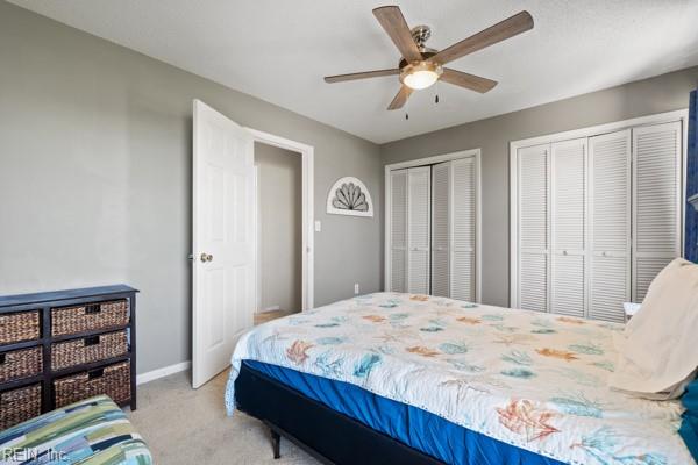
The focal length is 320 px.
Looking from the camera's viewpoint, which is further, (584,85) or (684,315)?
(584,85)

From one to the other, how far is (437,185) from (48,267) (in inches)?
148

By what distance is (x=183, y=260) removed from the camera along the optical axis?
2.62 m

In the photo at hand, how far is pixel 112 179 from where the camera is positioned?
2.27 metres

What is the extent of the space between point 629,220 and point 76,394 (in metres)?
4.31

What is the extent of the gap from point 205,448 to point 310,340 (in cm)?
90

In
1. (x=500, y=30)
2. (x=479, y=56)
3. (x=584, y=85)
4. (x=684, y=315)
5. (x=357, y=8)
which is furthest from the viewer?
(x=584, y=85)

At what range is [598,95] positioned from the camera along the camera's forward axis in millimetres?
2957

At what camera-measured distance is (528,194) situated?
133 inches

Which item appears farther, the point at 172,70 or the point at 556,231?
the point at 556,231

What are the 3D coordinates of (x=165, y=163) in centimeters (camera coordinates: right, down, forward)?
(-146, -55, 253)

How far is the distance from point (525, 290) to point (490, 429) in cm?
281

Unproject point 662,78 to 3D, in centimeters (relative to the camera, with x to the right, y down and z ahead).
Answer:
(261, -128, 265)

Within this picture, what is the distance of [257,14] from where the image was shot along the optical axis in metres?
1.97

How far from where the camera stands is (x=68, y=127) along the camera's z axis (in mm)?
2098

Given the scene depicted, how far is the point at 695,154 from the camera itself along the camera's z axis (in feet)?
7.18

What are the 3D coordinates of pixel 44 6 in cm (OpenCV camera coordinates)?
(-185, -137, 194)

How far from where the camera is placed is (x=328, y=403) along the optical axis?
1.35 meters

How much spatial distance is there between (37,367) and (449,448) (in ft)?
7.08

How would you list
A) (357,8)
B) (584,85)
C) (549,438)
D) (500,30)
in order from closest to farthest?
(549,438), (500,30), (357,8), (584,85)

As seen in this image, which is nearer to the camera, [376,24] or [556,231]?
[376,24]

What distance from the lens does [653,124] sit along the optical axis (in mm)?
2688

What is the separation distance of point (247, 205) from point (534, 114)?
3.06 m
